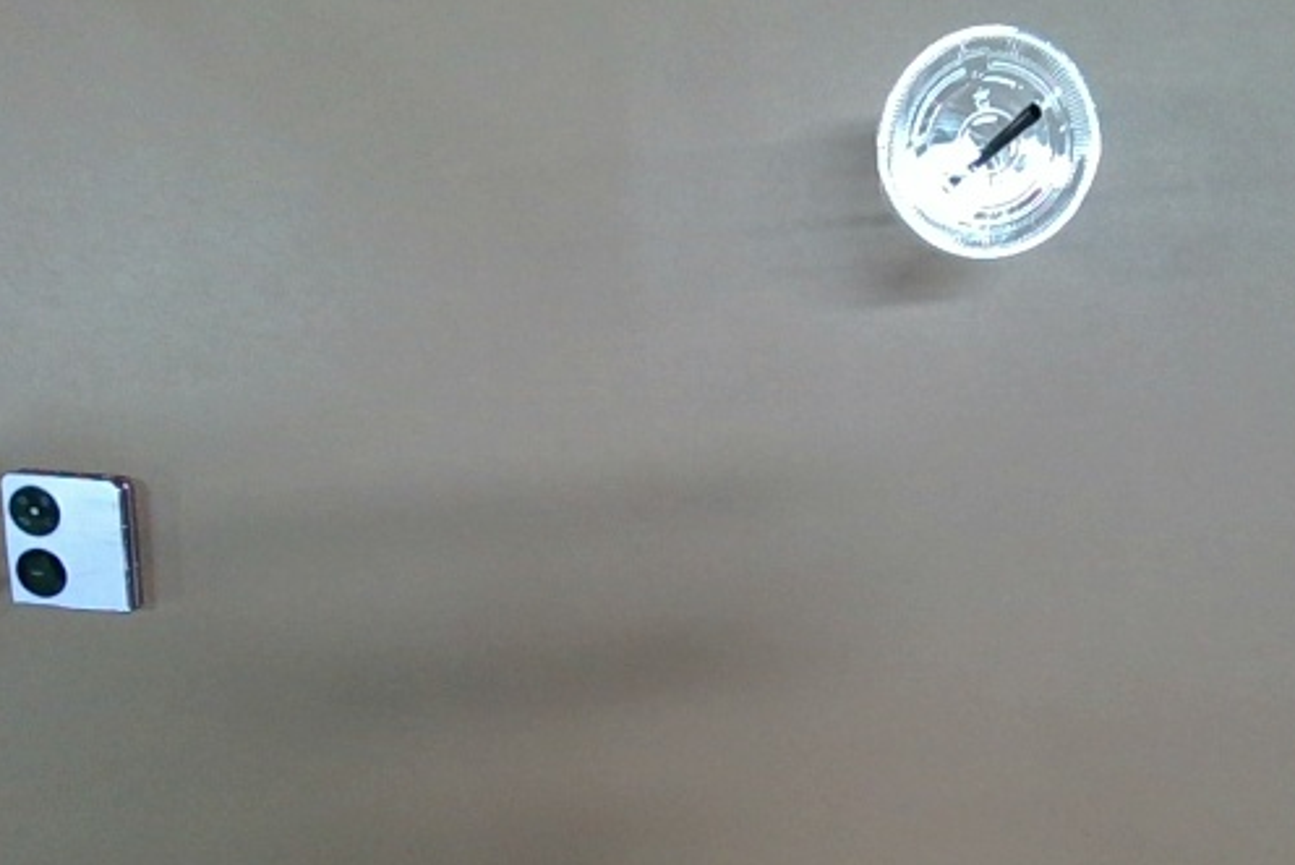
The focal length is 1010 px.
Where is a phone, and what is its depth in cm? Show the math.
Position in the image: (71, 542)
Endpoints: (3, 542), (139, 542)
Apparent size = 139 - 3 = 136 px
Real size ≈ 8.3 cm
Depth = focal length × real size / apparent size = 1010 × 8.3 / 136 = 61.6 cm
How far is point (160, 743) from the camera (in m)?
0.673
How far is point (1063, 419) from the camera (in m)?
0.606
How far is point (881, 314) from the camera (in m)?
0.595
